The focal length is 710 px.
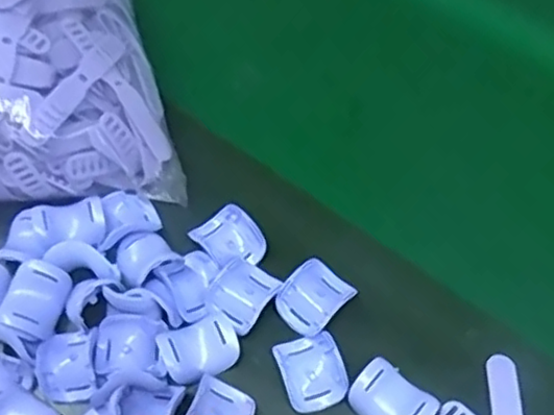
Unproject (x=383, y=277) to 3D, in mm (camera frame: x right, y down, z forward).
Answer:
(59, 40, 394)

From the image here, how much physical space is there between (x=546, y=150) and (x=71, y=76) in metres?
0.47

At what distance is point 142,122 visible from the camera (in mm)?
411

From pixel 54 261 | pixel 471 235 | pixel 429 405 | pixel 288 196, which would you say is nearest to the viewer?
pixel 429 405

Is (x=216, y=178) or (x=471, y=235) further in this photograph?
(x=471, y=235)

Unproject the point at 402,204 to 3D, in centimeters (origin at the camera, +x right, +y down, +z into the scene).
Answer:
(13.3, -0.1, 76.5)

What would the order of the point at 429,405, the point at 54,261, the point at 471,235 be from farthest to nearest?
the point at 471,235, the point at 54,261, the point at 429,405

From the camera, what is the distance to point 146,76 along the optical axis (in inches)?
17.21

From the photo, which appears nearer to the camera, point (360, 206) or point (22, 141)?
point (22, 141)

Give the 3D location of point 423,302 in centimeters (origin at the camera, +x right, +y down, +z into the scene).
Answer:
(8.0, 5.3, 38.8)

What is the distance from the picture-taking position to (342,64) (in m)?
0.76

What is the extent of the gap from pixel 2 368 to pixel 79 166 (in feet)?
0.39

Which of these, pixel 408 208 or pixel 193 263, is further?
pixel 408 208

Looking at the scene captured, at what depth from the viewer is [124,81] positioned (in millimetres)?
412

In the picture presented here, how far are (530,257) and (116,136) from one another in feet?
1.60

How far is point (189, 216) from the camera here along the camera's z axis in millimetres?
415

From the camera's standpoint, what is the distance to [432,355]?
0.38 metres

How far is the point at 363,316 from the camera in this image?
1.299 ft

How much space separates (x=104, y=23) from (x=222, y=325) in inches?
8.06

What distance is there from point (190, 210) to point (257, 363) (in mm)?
101

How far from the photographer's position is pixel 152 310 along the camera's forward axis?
351 mm

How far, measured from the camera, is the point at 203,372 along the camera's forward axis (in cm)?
34.6

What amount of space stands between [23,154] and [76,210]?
4.3 cm
